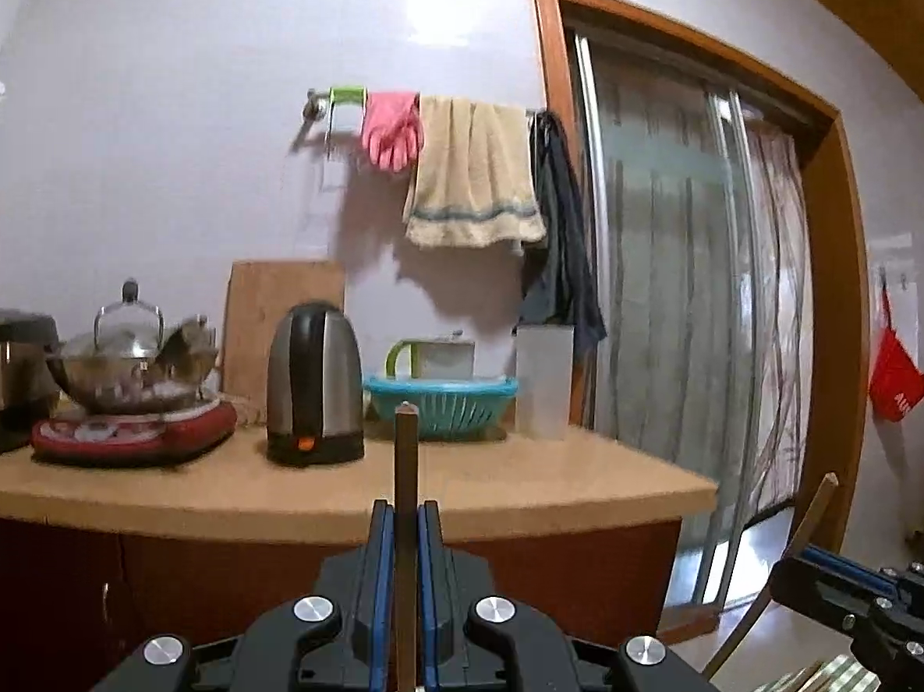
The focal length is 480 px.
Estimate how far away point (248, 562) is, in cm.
50.7
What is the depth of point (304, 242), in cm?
102.8
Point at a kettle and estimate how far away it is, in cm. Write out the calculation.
Position in the image: (313, 361)
Endpoints: (312, 302), (316, 464)
Span in the image = √((316 - 312)² + (464 - 302)²) = 162 px
True span ≈ 22.4 cm
Distance from the camera = focal length × true span / span in the image = 480 × 22.4 / 162 = 66.4 cm
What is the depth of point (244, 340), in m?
0.988
